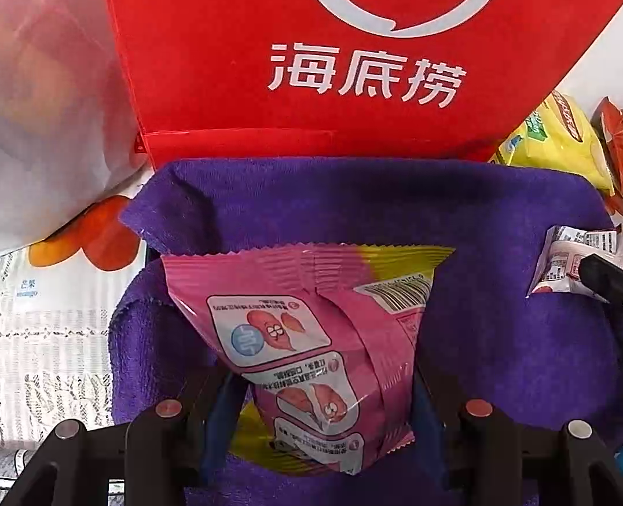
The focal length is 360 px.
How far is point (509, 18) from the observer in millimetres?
114

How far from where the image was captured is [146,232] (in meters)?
0.152

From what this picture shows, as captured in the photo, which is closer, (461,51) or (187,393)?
(187,393)

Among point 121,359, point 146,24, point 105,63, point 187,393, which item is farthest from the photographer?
point 105,63

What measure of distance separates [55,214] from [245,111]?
12.4cm

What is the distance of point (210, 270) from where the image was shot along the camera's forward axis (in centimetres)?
10.3

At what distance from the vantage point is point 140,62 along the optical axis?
0.401 feet

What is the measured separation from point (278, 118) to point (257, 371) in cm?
12.6

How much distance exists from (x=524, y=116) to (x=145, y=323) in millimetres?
230

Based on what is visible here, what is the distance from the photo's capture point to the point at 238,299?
0.099 meters

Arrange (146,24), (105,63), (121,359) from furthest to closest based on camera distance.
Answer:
(105,63) > (121,359) > (146,24)

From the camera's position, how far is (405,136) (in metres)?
0.186

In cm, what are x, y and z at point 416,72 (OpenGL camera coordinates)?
(4.9, 8.5, -14.6)

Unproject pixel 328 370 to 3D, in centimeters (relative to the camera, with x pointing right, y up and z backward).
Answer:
(0.4, -3.2, -9.2)

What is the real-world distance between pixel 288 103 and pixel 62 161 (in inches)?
4.76

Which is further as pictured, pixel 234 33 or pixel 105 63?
pixel 105 63

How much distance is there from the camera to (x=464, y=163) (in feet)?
0.677

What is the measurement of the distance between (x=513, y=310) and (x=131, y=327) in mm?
217

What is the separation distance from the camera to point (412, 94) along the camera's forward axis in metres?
0.159

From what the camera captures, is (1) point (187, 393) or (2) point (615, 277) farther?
(2) point (615, 277)

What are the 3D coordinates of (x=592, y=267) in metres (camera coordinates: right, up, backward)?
(0.150, -0.008, -0.146)

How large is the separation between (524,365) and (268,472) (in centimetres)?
16.1

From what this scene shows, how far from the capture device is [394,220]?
0.698 feet
